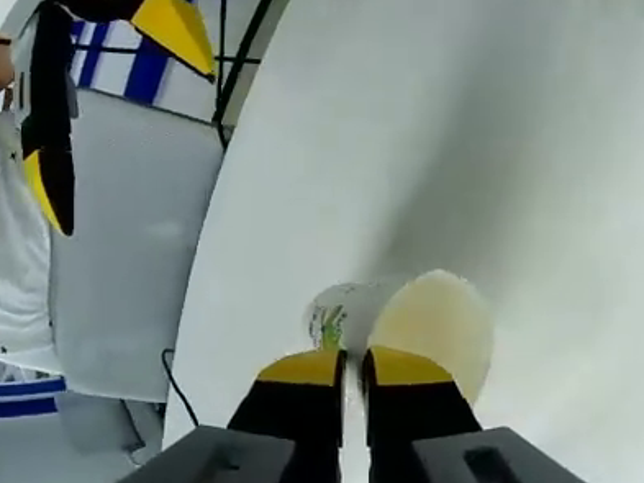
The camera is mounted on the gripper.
Can you tell how far point <235, 352> is from the camera (inches)? No need to be exact.
13 inches
Checking: how far is point <517, 159> from point <615, 264> (inches)? No need to be exact.
3 inches
Report the depth value at point <351, 82>. (Unit: inches) No need to be exact.
8 inches
Depth reading at point <615, 264> (inches)? No need to be exact.
5 inches
How far away from the viewer does point <548, 176> sit (inches)? No need to be exact.
6 inches
Between point <438, 238> and point <544, 230>, which is further from where the shot was taken?
point <438, 238>
